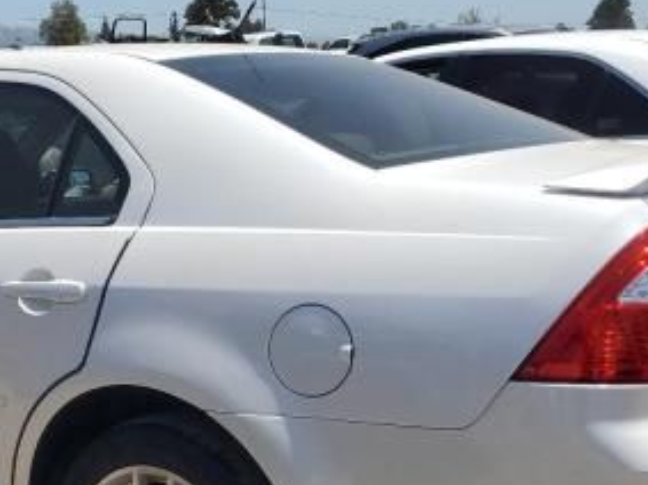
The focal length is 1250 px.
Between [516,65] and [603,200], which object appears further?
[516,65]

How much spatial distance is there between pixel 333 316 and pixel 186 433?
0.46 metres

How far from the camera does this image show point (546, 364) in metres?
2.42

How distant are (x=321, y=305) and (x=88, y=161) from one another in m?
0.88

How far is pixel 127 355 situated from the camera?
2.81m

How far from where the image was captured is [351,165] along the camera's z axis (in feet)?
9.33

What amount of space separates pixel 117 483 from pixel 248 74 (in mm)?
1147

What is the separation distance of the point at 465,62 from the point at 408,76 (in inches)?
89.0

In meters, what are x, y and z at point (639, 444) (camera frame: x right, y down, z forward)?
(0.59, 0.38, 2.42)

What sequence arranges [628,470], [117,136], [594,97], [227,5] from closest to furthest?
1. [628,470]
2. [117,136]
3. [594,97]
4. [227,5]

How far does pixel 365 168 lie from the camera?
9.34ft

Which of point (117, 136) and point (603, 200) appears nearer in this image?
point (603, 200)

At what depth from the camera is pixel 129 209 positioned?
3012 mm

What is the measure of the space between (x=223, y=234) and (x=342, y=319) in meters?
0.40

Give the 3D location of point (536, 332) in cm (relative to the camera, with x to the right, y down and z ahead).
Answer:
(40, 17, 243)

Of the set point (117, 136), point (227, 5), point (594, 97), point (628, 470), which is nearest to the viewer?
point (628, 470)

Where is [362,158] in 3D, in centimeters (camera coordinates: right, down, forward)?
(9, -19, 292)

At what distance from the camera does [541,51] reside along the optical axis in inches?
224

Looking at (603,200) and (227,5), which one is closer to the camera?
(603,200)

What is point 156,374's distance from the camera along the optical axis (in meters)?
2.76

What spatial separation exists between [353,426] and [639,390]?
1.81ft

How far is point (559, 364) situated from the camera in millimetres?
2421

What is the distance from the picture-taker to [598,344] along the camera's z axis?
2427 mm
